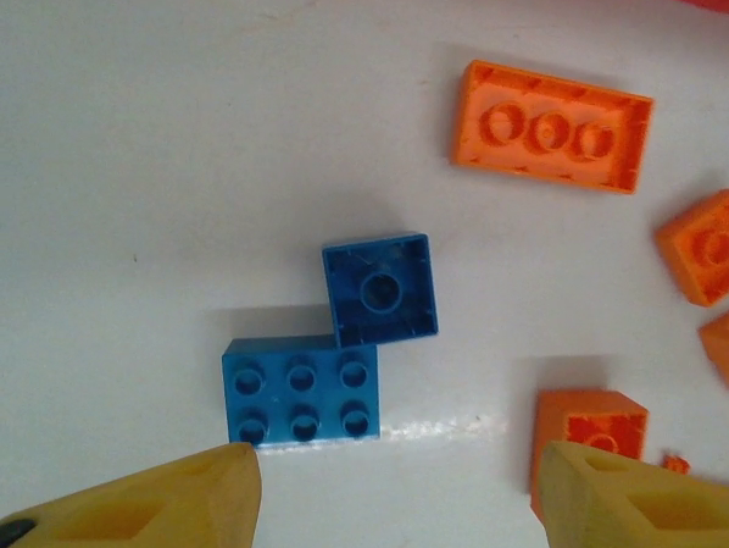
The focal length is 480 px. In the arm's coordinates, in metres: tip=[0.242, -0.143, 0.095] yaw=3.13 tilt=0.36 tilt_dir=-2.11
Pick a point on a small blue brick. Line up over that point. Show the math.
Small blue brick: at (296, 389)
Going straight down, the gripper lands at: (363, 375)
Offset right in the picture: about -0.020 m
Offset up in the picture: about -0.003 m
Picture right, in the arm's axes = (cos(yaw), sin(yaw)) = (cos(3.13), sin(3.13)) = (-1.000, 0.012)
Picture up, in the arm's axes = (-sin(yaw), cos(yaw)) = (-0.012, -1.000)
Move = offset right * picture right + offset up * picture up = -0.020 * (-1.000, 0.012) + (-0.003) * (-0.012, -1.000) = (0.020, 0.003) m
New position = tip + move = (0.242, -0.143) + (0.020, 0.003) = (0.262, -0.140) m
Distance to move = sqrt(0.020^2 + 0.003^2) = 0.02022 m
Lined up before the move (within 0.02 m)? 0.02022 >= 0.02, so no
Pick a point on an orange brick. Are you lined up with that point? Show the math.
Orange brick: at (713, 247)
Going straight down, the gripper lands at: (363, 375)
Offset right in the picture: about 0.133 m
Offset up in the picture: about 0.037 m
Picture right, in the arm's axes = (cos(yaw), sin(yaw)) = (cos(3.13), sin(3.13)) = (-1.000, 0.012)
Picture up, in the arm's axes = (-sin(yaw), cos(yaw)) = (-0.012, -1.000)
Move = offset right * picture right + offset up * picture up = 0.133 * (-1.000, 0.012) + 0.037 * (-0.012, -1.000) = (-0.133, -0.035) m
New position = tip + move = (0.242, -0.143) + (-0.133, -0.035) = (0.109, -0.178) m
Distance to move = sqrt((-0.133)^2 + (-0.035)^2) = 0.138 m
Lined up (within 0.02 m)? 0.138 >= 0.02, so no
